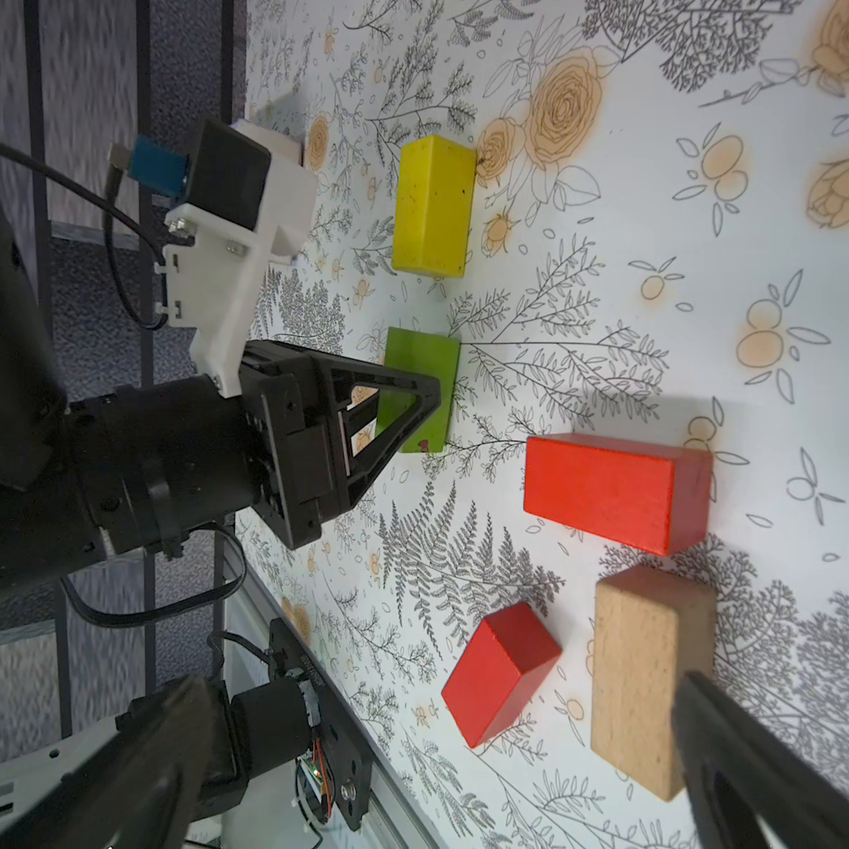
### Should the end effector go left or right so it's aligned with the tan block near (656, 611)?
right

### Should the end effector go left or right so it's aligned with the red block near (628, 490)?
right

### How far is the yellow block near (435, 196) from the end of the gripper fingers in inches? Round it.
8

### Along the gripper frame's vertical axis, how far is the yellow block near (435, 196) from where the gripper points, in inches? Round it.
up by 3

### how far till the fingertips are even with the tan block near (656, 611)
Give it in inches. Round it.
2

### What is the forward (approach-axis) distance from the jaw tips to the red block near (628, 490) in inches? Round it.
3

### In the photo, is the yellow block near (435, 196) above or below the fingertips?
above

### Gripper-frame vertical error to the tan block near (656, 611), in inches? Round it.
down by 1

